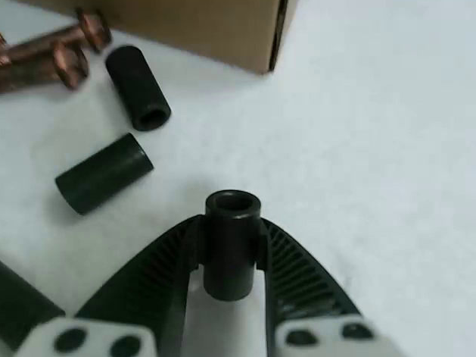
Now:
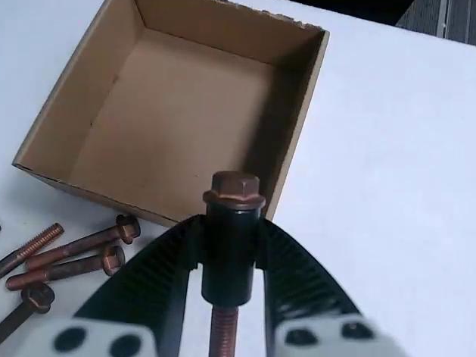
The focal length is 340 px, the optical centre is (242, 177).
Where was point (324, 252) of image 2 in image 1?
[366, 74]
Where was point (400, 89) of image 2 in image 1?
out of view
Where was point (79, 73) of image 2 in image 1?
out of view
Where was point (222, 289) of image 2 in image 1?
moved
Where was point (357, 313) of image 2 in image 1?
on the gripper
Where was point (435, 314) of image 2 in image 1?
out of view
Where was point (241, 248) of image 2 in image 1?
moved
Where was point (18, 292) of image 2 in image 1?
out of view
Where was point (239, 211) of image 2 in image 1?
moved
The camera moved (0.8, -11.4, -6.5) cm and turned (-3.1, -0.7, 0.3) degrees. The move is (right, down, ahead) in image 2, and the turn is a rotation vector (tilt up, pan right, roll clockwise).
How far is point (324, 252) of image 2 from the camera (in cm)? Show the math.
Match in image 1: (366, 74)
Lens distortion: small
Without the rotation = (366, 74) rotated by (3.1, 0.7, -0.3) degrees = (372, 52)
Shift in y = 52 - 252 = -200 px
Pixels from centre = 52 - 177 = -125 px
Depth = (focal length × move down - pixels from centre × move ahead) / shift = (340 × (-11.4) - (-125) × (-6.5)) / (-200) = (-3876 - 812.5) / (-200) = -4688.5 / (-200) = 23.4 cm
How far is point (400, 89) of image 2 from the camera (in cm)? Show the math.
Match in image 1: out of view, so can't triangulate
Depth by eye ≈ 28.2 cm
